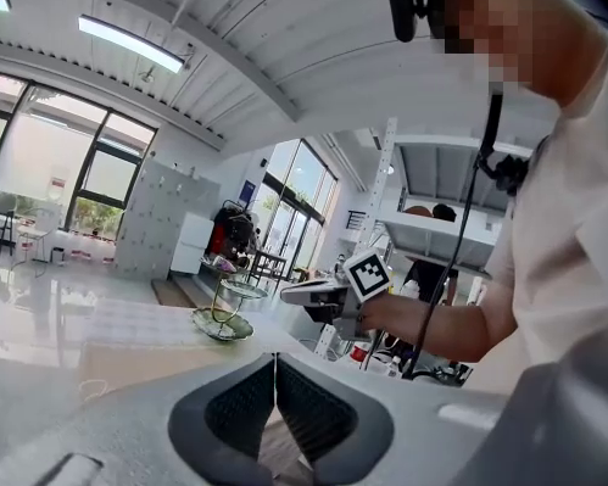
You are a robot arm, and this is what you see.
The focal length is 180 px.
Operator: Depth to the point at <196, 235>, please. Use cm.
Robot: 278.7 cm
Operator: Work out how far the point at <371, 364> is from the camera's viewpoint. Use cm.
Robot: 99.6 cm
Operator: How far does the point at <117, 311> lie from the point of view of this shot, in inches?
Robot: 16.0 in
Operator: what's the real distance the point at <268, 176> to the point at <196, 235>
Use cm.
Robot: 263.8 cm
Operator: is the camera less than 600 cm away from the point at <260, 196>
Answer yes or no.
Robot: yes
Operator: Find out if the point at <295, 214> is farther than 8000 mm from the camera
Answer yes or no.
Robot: no
